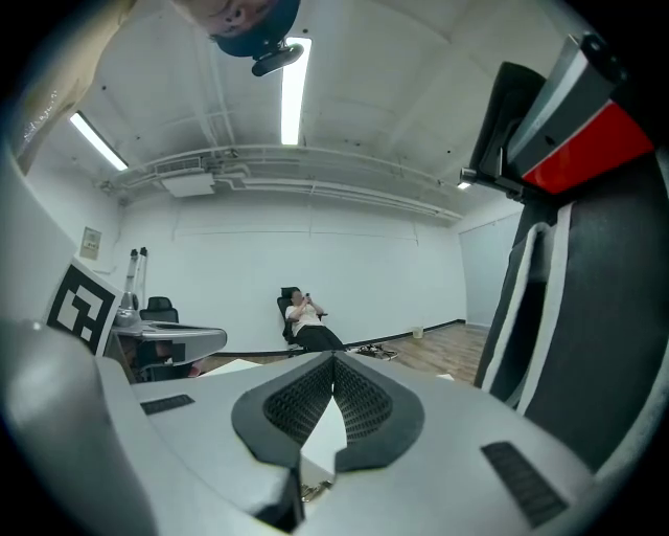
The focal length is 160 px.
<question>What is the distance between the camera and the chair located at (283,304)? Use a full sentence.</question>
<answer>The chair located at (283,304) has a depth from the camera of 7 feet.</answer>
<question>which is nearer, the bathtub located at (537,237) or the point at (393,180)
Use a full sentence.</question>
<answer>No bathtub in view, so I can't say.</answer>
